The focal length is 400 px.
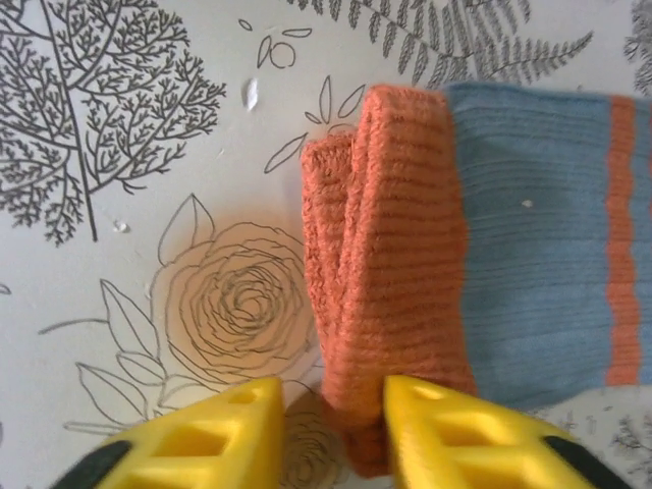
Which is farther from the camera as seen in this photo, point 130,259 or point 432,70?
point 432,70

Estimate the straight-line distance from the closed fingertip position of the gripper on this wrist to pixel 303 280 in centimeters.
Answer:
2.8

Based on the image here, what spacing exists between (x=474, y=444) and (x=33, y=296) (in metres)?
0.088

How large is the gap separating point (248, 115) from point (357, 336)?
0.053 metres

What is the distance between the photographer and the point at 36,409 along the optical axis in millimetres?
77

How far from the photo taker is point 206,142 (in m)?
0.085

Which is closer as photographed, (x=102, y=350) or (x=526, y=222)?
(x=102, y=350)

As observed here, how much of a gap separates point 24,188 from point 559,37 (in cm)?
14.5

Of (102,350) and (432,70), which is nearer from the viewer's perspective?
(102,350)

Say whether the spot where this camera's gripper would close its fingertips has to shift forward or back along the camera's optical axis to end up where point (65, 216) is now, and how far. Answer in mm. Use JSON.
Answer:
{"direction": "back", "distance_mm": 17}

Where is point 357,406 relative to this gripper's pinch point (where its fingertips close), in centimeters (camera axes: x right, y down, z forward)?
(0.5, -0.1, -0.8)

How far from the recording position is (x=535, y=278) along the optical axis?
108mm

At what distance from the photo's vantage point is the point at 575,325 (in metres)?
0.114

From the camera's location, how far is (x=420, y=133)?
0.278 feet

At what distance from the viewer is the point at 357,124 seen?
97mm

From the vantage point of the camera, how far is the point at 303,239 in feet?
0.310

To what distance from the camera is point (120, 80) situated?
0.078m

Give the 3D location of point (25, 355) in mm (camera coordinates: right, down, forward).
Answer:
(-59, 21, 76)

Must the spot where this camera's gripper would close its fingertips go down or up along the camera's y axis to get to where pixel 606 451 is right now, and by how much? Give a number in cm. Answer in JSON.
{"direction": "down", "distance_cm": 4.1}

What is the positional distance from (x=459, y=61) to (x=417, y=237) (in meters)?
0.055

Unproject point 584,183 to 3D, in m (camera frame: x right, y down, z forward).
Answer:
(0.074, -0.018, 0.115)

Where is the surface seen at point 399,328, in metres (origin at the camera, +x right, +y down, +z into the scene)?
(0.015, 0.018, 0.085)

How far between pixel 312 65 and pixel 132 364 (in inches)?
3.03

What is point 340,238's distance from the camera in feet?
0.280

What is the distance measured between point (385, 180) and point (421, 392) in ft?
0.143
